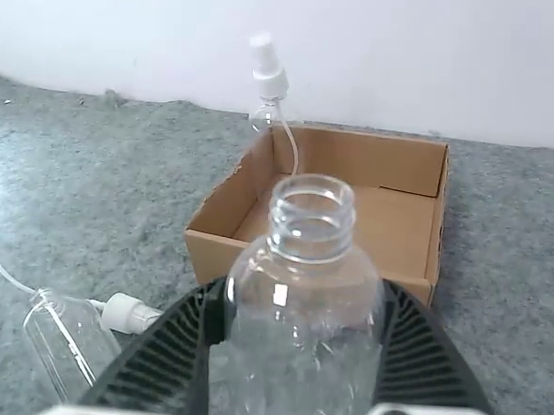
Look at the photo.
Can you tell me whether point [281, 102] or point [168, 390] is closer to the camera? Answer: point [168, 390]
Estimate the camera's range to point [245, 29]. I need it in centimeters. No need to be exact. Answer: roughly 46 cm
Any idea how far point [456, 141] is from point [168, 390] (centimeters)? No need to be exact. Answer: roughly 43 cm
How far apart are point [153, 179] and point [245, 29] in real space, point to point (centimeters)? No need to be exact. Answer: roughly 19 cm
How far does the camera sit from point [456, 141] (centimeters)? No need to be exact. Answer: roughly 44 cm
